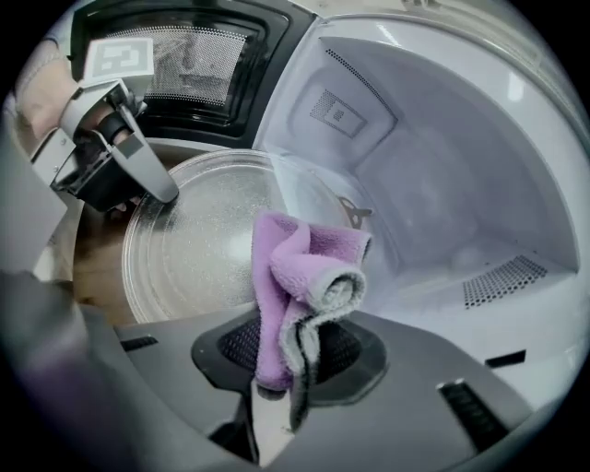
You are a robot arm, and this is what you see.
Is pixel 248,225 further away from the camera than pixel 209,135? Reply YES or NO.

NO

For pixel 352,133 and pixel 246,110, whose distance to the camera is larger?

pixel 352,133

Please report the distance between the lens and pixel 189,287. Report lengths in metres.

0.109

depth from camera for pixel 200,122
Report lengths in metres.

0.156

